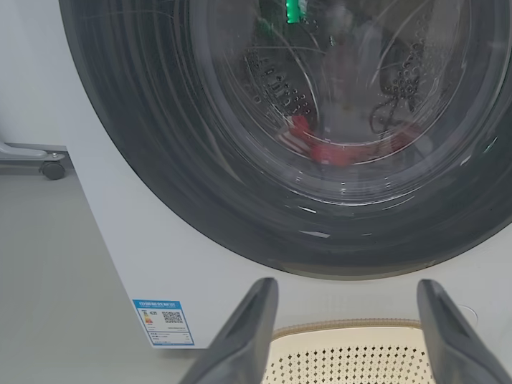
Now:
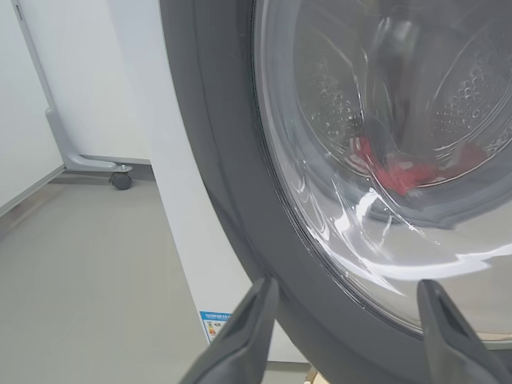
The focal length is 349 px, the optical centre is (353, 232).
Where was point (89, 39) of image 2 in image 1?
[10, 17]
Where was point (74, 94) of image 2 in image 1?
out of view
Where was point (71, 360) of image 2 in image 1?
out of view
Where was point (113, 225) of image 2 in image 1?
[44, 217]
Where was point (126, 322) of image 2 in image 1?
[58, 317]
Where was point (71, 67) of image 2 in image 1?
out of view
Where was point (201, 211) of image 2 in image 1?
[124, 193]
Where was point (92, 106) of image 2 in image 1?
[16, 89]
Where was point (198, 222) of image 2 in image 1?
[121, 204]
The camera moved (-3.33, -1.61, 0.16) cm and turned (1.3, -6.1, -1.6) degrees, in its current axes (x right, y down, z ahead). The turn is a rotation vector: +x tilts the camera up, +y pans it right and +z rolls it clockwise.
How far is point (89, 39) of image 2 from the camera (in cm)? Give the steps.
Match in image 1: (10, 17)
Lens distortion: too large to triangulate
Estimated depth ≈ 74.3 cm
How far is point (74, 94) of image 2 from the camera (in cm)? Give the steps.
Match in image 1: out of view, so can't triangulate
Estimated depth ≈ 81.6 cm
